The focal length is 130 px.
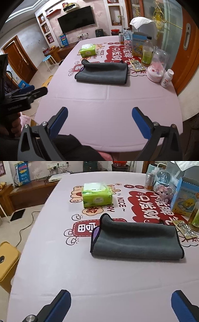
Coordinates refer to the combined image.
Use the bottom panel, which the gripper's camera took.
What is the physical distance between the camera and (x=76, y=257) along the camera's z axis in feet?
1.335

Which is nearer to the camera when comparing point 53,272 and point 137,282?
point 137,282

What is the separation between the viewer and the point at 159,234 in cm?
43.3

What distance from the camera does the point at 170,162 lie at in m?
0.642

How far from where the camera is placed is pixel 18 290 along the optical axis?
13.12 inches

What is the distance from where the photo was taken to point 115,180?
32.41 inches

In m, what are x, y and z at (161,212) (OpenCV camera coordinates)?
(0.285, -0.144, 0.563)

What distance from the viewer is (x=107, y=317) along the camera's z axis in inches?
11.01

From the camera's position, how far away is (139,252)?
37.7 cm

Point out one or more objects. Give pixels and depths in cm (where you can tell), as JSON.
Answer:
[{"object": "blue box", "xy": [186, 198], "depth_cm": 48.6}, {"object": "dark grey towel", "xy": [135, 240], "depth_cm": 42.6}, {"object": "yellow stool", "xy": [2, 263]}, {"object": "blister pack", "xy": [186, 228], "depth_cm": 47.6}, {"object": "pink table", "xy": [112, 292], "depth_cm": 32.3}, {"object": "green tissue pack", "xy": [97, 195], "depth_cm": 55.4}]

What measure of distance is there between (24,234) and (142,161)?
1.909 metres

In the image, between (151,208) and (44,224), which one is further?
(151,208)

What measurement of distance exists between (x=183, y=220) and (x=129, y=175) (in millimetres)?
571

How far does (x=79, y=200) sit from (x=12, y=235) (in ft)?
5.017

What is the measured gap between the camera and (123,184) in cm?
77.6

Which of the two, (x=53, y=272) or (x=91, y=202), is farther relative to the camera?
(x=91, y=202)

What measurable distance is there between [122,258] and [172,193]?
486 mm

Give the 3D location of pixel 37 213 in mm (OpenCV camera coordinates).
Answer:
(-998, -460, 1913)
